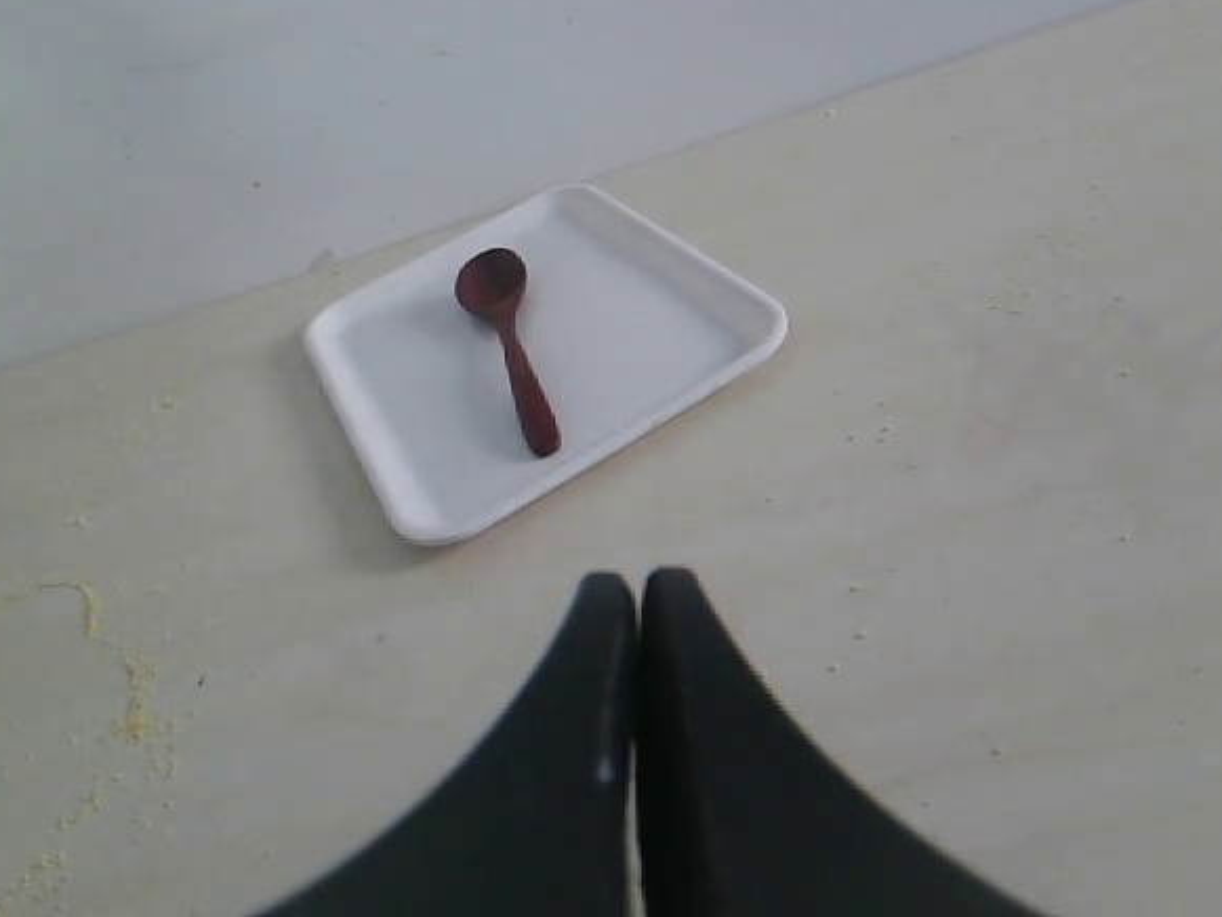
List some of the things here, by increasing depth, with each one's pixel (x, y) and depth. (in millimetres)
white plastic tray: [627, 327]; 522 mm
brown wooden spoon: [491, 287]; 575 mm

